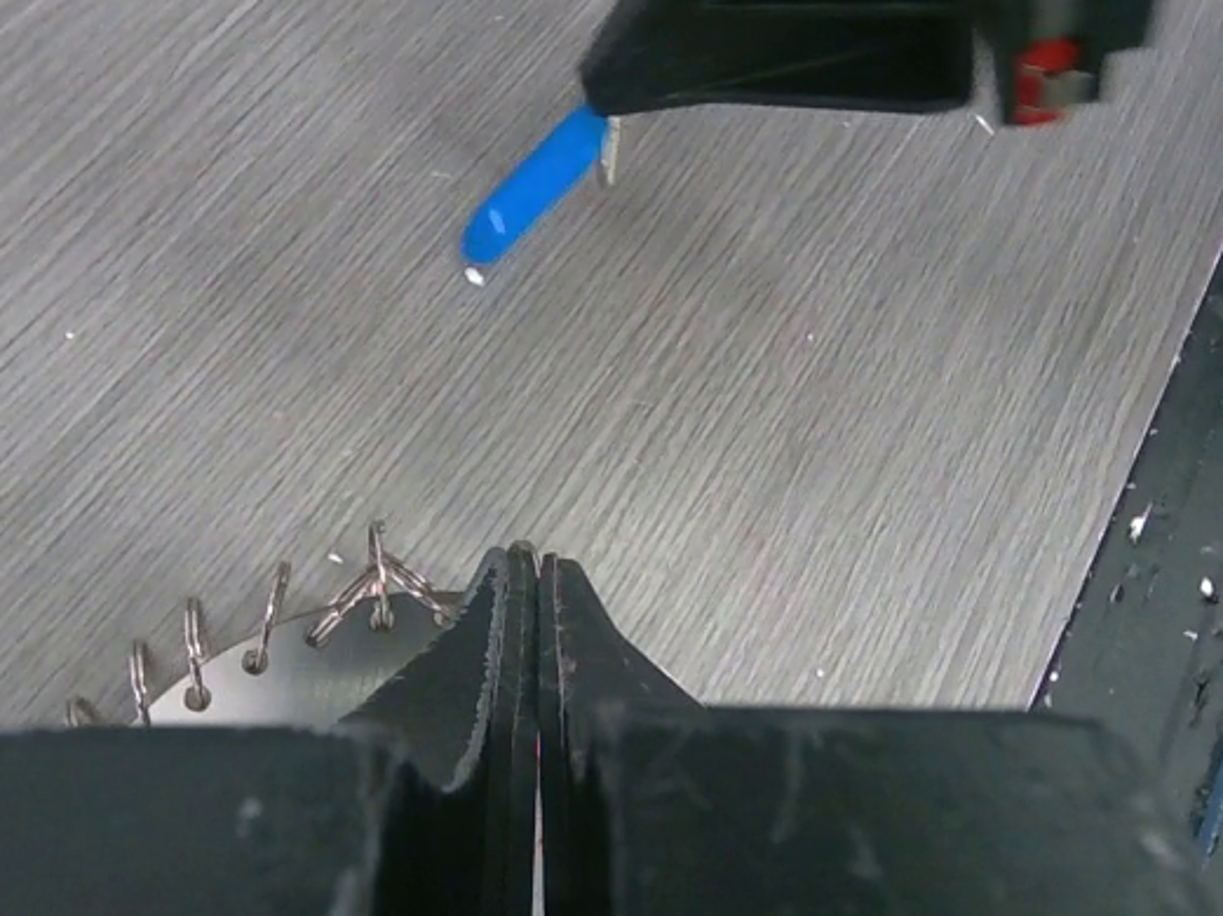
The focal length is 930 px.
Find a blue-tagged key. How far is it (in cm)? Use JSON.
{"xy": [545, 177], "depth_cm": 21.7}
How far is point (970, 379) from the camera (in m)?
0.273
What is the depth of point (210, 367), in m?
0.214
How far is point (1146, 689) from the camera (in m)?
0.261
